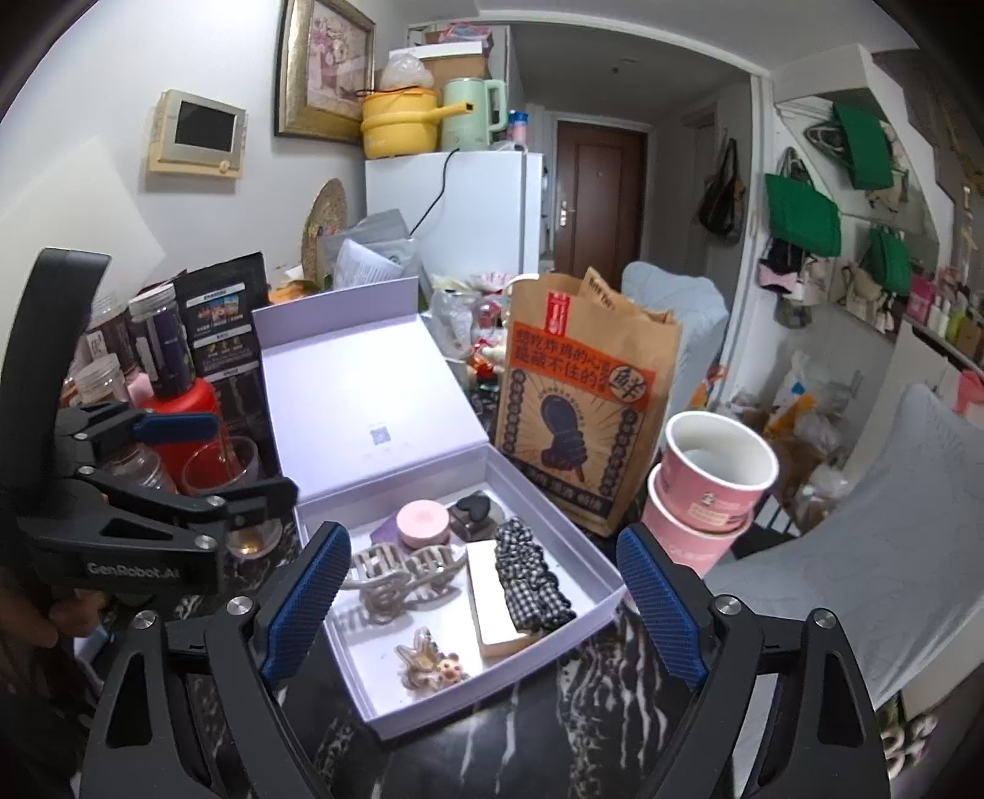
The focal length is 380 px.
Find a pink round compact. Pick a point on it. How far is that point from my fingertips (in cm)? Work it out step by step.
Where the fingertips would meet: pixel (487, 524), depth ≈ 12.9 cm
Pink round compact: pixel (422, 521), depth ≈ 34.0 cm
Forward = object depth - fingertip depth = 34.0 - 12.9 = 21.1 cm
Right of the fingertips ≈ -5.9 cm
Down from the fingertips ≈ 5.8 cm
Straight-line distance = sqrt(forward^2 + right^2 + down^2) = sqrt(21.1^2 + (-5.9)^2 + 5.8^2) = 22.7 cm
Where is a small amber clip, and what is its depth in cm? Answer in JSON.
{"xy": [428, 664], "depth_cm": 23.2}
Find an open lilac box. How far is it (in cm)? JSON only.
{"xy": [425, 713], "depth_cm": 19.7}
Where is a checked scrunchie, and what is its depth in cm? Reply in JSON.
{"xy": [532, 581], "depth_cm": 26.7}
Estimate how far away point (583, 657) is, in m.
0.261
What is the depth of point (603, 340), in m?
0.290
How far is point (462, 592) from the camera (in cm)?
31.6
